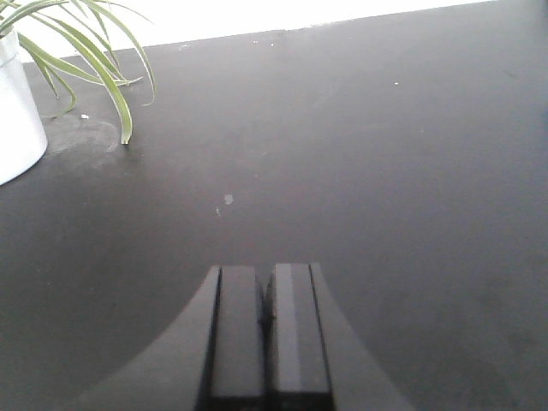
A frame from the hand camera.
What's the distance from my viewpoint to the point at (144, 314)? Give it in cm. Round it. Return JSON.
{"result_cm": 28}
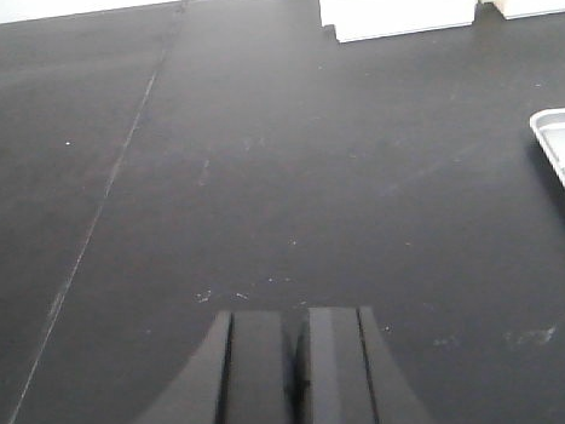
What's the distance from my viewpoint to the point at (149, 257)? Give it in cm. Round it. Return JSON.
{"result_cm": 36}
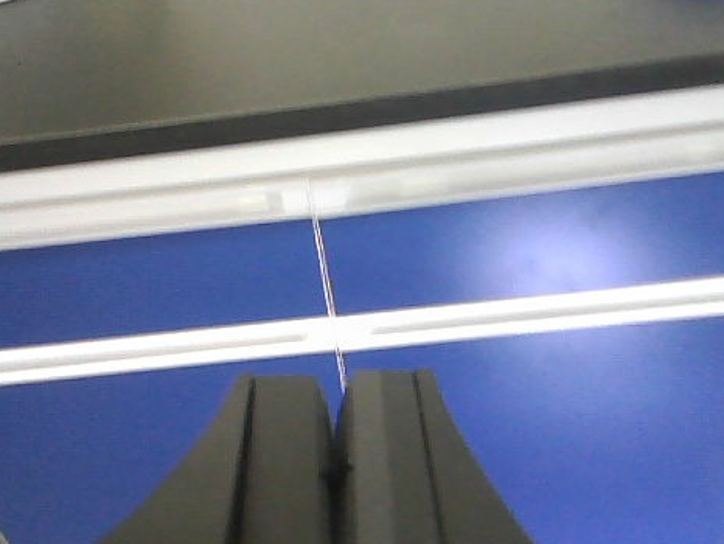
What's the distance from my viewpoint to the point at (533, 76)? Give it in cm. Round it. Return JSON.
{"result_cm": 48}
